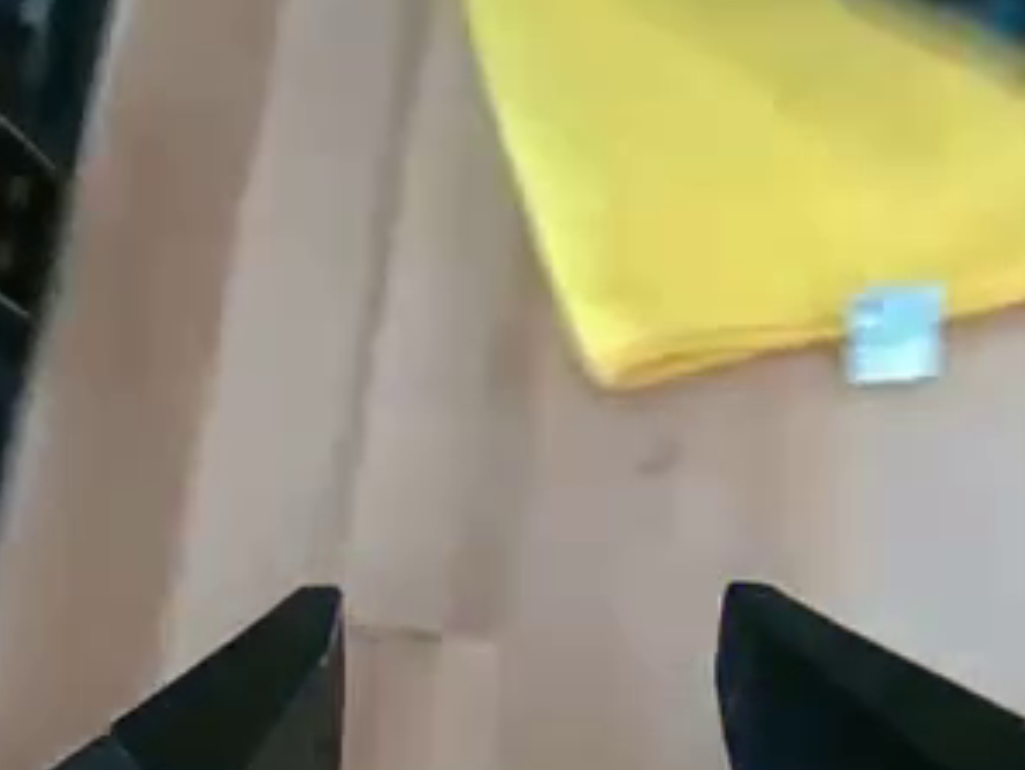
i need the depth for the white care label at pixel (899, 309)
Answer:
11.6 inches
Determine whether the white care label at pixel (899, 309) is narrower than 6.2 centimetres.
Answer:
yep
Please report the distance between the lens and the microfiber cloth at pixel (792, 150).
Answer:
12.0 inches
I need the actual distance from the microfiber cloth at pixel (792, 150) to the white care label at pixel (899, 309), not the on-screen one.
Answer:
2.0 inches
